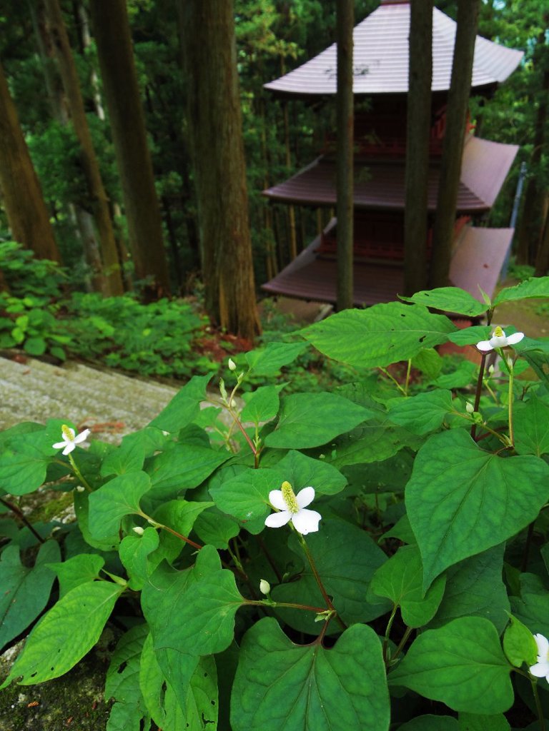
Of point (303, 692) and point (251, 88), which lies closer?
point (303, 692)

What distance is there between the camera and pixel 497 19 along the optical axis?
1512cm

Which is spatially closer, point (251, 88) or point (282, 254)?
point (251, 88)

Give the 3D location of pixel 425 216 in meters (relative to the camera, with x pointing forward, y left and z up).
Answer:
(7.55, -2.29, 2.26)

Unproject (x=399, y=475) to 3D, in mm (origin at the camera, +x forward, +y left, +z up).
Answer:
(839, -210, -185)

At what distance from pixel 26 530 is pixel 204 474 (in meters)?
0.56

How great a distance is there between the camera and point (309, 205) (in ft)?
30.4

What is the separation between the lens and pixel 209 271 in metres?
6.26

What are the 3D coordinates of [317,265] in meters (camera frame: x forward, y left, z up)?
(10.10, -0.88, 2.02)

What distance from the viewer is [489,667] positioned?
51 centimetres

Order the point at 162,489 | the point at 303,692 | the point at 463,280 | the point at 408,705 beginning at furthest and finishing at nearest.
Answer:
the point at 463,280 > the point at 162,489 > the point at 408,705 > the point at 303,692

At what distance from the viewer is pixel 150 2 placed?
1143 centimetres

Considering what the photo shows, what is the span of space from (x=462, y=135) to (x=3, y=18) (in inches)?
412

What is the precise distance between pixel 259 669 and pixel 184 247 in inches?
737

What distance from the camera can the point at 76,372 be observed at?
4.07 m

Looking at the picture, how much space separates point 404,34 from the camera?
9.62 m

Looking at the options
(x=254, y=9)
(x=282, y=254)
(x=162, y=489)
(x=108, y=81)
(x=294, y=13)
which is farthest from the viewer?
(x=282, y=254)

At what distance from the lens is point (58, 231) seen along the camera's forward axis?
1205 cm

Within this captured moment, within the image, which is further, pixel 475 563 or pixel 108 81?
pixel 108 81

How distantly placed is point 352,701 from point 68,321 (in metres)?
4.65

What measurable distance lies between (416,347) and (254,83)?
17.3 meters

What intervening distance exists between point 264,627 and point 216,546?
0.17 metres

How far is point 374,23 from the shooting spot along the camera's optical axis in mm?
10227
